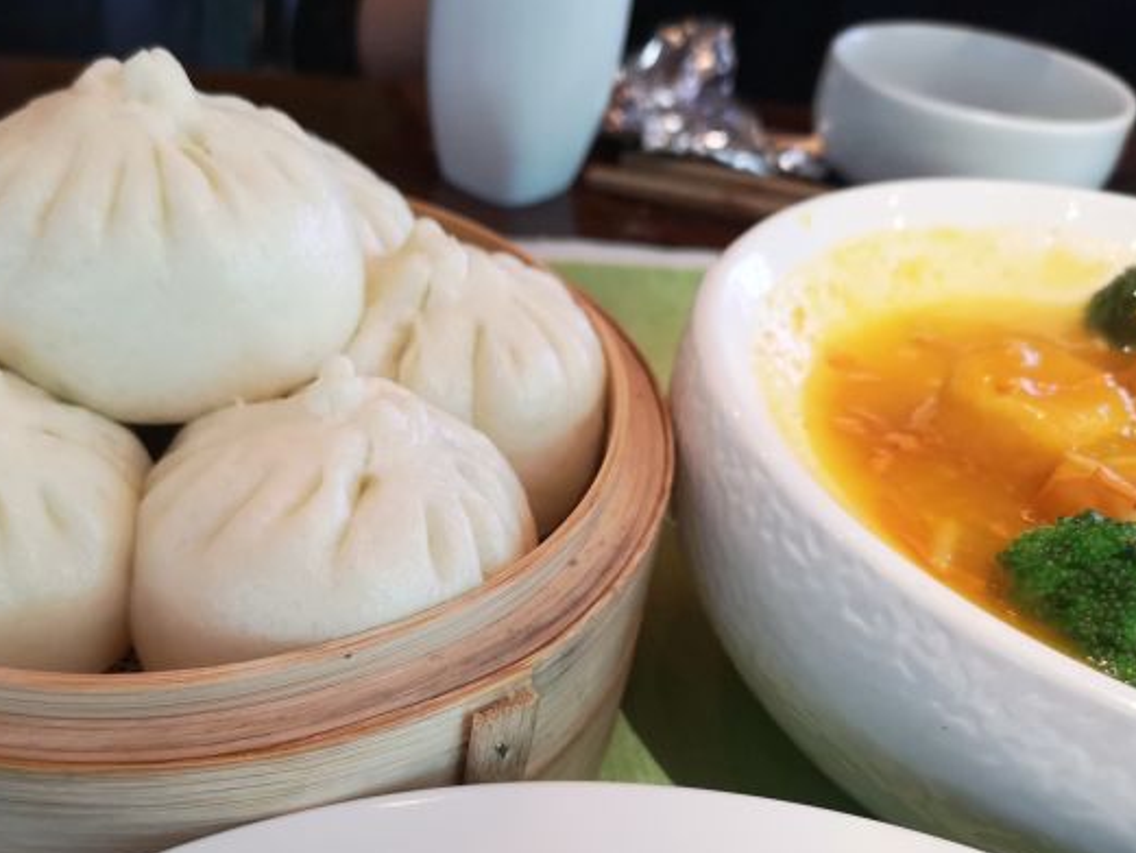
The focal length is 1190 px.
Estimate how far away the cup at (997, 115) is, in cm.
48.7
